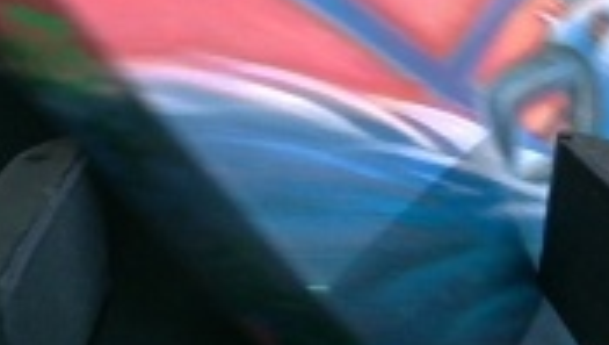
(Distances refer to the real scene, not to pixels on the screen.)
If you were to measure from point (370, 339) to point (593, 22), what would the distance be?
60 mm

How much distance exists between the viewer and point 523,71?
0.350 ft

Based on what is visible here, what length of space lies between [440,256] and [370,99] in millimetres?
21

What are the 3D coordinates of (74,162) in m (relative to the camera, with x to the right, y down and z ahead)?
(-0.026, -0.001, 0.083)

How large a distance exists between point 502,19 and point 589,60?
0.060 feet

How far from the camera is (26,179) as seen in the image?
0.078m

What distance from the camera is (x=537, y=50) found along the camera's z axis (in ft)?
0.356

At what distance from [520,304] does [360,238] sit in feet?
0.069

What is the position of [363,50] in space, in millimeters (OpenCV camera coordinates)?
(7, -15, 93)

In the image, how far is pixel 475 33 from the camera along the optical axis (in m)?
0.102

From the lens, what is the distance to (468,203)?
0.091 m

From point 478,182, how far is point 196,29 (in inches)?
1.49

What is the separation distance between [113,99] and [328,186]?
27mm

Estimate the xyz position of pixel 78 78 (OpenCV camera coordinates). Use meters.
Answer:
(-0.026, -0.011, 0.084)

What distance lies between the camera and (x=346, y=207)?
0.298 feet

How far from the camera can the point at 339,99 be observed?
91mm

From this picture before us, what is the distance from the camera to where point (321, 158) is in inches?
3.52

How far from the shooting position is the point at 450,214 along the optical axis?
8.9cm
